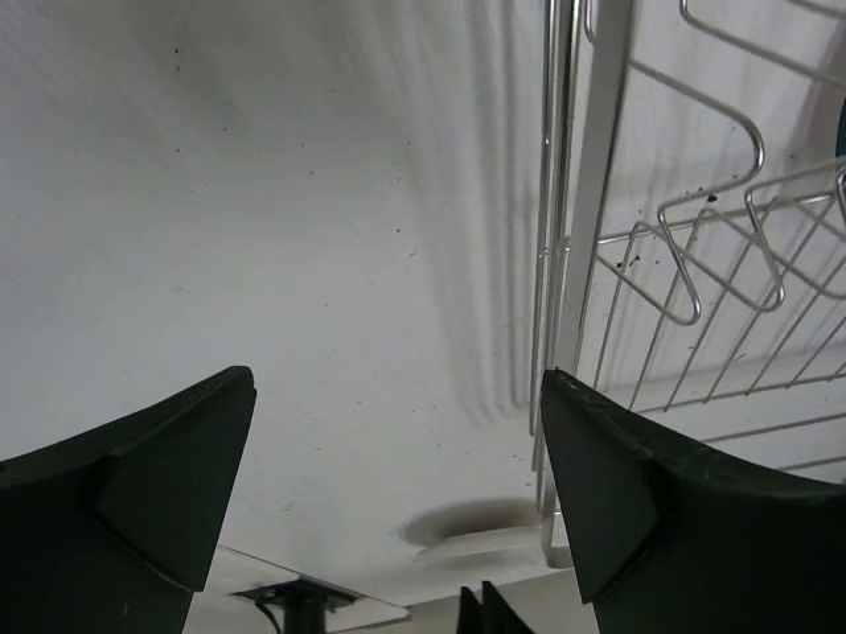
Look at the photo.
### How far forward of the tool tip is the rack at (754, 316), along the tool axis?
Roughly 5 in.

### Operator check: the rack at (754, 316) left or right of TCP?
Right.

